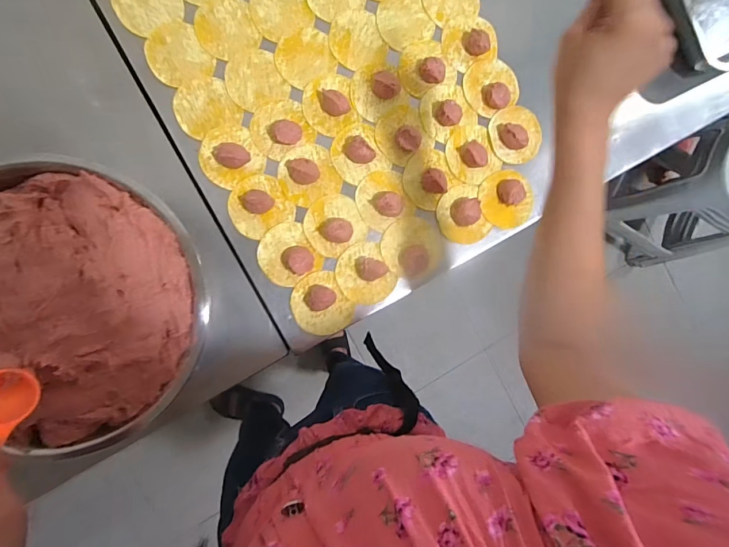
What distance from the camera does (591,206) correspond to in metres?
0.356

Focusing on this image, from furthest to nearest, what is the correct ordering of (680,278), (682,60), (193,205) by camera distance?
(680,278), (682,60), (193,205)

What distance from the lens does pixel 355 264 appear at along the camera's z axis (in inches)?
21.65

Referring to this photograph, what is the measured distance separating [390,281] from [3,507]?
1.411 ft

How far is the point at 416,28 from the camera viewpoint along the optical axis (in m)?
0.568

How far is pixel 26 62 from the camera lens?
18.92 inches

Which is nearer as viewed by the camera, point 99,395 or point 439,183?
point 99,395

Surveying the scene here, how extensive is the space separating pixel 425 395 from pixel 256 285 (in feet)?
3.456

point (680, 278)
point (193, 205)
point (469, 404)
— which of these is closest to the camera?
point (193, 205)

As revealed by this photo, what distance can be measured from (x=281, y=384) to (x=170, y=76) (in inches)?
40.75

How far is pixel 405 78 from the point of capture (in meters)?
0.566

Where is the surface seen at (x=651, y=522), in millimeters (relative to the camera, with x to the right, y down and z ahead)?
(140, 121, 197)

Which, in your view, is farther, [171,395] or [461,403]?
[461,403]

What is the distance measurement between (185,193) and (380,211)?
25.6 cm

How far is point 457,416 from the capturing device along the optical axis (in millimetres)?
1403

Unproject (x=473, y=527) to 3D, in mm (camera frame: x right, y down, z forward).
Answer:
(58, 136, 217)

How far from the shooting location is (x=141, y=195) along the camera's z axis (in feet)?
1.320

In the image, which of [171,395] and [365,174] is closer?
[171,395]

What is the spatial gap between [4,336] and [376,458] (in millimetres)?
330

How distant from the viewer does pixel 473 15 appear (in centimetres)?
58.1

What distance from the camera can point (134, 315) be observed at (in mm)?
378

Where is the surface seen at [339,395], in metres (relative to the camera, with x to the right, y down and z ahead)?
(-0.040, 0.194, 0.640)

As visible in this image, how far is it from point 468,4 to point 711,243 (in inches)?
42.96
